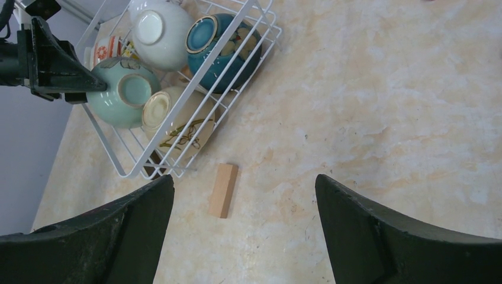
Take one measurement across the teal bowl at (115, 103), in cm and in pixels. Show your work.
Actual size ≈ 10.9 cm
Opposite edges: (104, 120), (136, 60)
Apparent size = sqrt((136 - 104)^2 + (120 - 60)^2) = 68 px
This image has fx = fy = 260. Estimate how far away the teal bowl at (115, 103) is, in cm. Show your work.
Distance from the camera = focal length * actual size / apparent size = 260 * 10.9 / 68 = 41.7 cm
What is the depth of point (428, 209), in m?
0.244
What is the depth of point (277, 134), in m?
0.357
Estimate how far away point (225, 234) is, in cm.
35.4
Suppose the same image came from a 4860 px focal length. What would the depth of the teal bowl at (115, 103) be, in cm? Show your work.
Distance from the camera = focal length * actual size / apparent size = 4860 * 10.9 / 68 = 779.0 cm
